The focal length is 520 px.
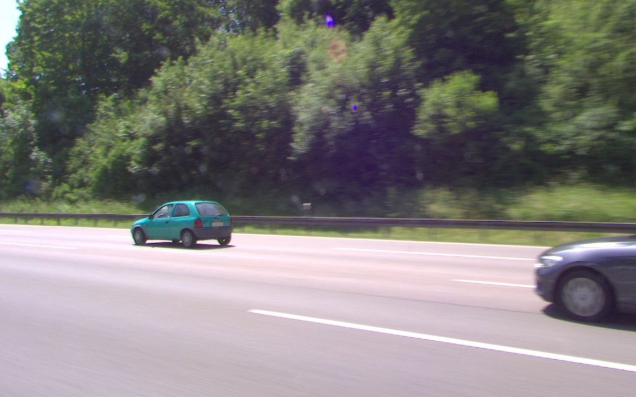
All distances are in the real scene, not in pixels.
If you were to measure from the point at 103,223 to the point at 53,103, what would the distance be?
2521 centimetres

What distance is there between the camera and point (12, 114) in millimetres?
50884

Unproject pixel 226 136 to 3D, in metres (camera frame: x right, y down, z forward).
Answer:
(-5.44, -3.66, 32.20)

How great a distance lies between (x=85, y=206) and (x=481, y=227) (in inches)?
1237

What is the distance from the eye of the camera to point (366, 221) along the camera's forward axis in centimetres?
2060

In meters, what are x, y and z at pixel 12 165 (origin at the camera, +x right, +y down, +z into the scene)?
(-27.84, -2.97, 50.87)

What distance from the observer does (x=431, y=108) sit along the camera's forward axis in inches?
967

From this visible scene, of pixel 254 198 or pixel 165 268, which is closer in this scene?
pixel 165 268

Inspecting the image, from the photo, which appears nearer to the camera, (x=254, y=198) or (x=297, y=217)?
(x=297, y=217)

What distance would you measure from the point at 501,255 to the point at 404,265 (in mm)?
3603

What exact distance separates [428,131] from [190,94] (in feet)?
62.5

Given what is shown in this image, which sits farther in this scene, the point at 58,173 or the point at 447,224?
the point at 58,173

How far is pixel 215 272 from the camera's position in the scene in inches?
420

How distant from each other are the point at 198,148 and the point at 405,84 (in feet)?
53.4

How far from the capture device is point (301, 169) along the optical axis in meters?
30.0

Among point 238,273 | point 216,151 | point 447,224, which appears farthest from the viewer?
point 216,151

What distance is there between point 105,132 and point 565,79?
34306 mm

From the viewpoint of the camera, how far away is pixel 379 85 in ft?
86.2

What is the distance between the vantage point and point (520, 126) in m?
23.7

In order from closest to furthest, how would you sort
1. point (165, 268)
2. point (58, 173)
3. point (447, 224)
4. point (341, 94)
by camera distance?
point (165, 268), point (447, 224), point (341, 94), point (58, 173)

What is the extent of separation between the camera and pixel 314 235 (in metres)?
21.7

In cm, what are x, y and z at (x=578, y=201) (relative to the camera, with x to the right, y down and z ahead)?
(1003, 13, 1891)

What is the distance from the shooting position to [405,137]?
25497mm
